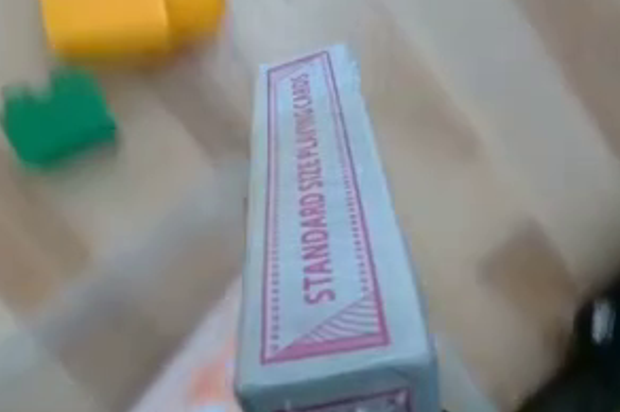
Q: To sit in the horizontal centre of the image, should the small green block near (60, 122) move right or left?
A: right
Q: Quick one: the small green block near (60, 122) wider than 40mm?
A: No
